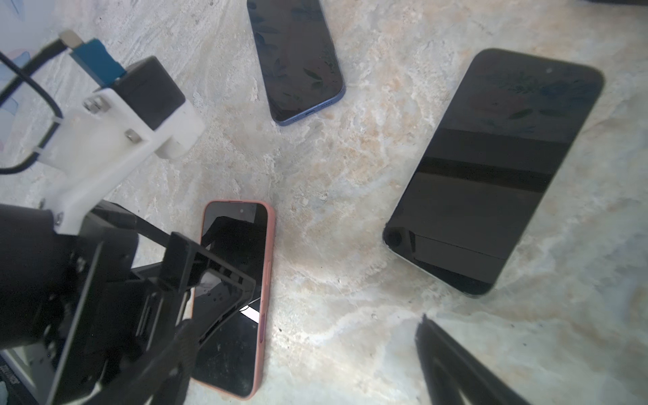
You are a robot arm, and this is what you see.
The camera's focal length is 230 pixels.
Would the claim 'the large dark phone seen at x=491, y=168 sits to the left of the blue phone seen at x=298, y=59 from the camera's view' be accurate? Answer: No.
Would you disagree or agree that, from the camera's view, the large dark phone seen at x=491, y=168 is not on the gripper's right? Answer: Disagree.
